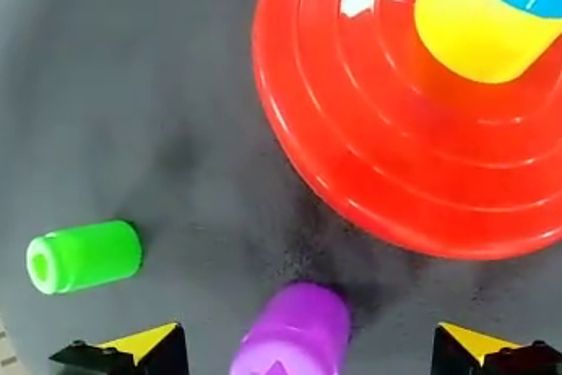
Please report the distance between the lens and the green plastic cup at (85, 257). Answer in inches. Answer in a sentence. The green plastic cup at (85, 257) lies at roughly 4.4in from the camera.
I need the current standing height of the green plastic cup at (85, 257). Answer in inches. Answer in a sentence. The green plastic cup at (85, 257) stands 2.0in high.
